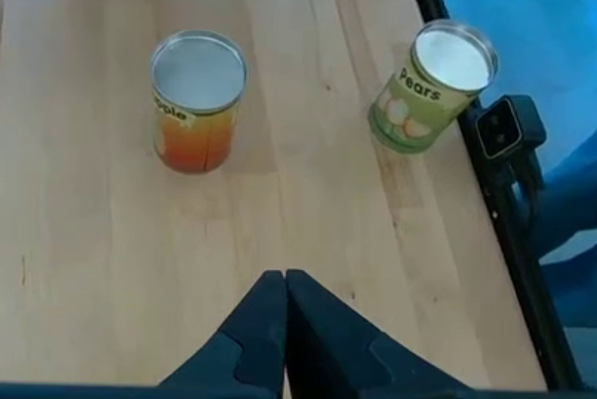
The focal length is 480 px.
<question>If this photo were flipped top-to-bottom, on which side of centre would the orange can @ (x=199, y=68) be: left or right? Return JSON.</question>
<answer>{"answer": "left"}</answer>
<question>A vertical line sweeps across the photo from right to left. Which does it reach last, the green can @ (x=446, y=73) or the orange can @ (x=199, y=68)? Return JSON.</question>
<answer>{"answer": "the orange can"}</answer>
